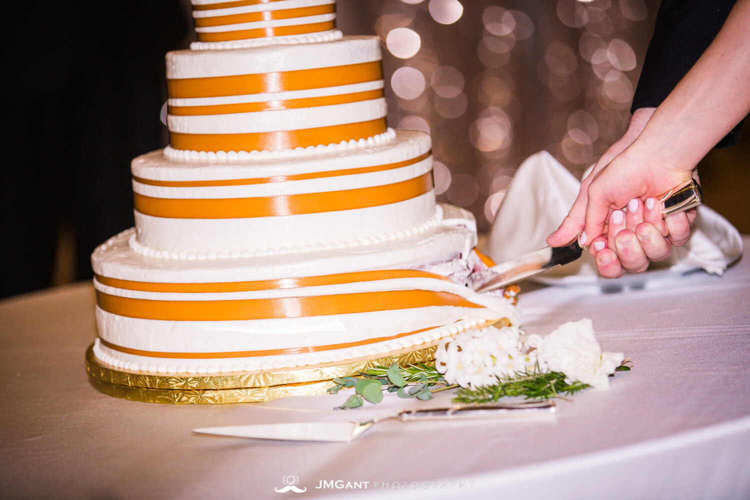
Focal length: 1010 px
1. How long would the bottom cake tier at <290, 304> be if I held it up to a ruler in cm?
34.1 centimetres
2. The cake server at <403, 415> length in cm?
25.7 centimetres
3. The cake server at <403, 415> from the gold cake board at <245, 381>, distance in cm?
15.7 centimetres
